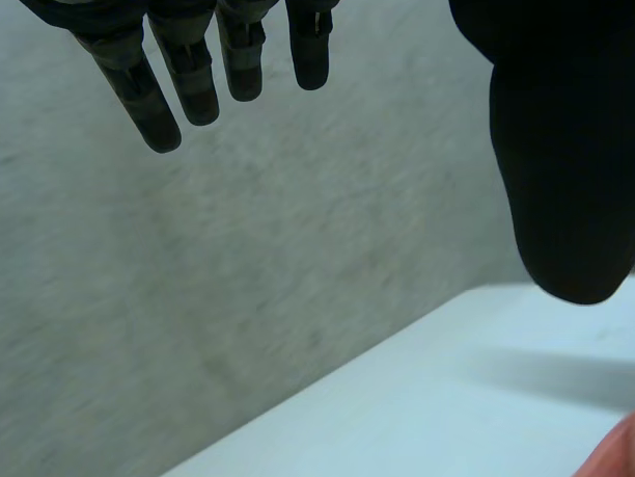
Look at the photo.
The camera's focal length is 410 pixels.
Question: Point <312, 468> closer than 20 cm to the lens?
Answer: No.

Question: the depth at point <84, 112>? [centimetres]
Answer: Point <84, 112> appears at a camera distance of 60.8 cm.

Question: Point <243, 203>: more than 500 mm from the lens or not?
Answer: Yes.

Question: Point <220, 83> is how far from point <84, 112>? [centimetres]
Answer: distance from point <84, 112> to point <220, 83> is roughly 22.6 cm

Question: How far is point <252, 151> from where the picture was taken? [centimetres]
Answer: Along the camera's viewing axis, point <252, 151> is 73.9 cm out.

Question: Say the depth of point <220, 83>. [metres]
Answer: The depth of point <220, 83> is 0.723 m.

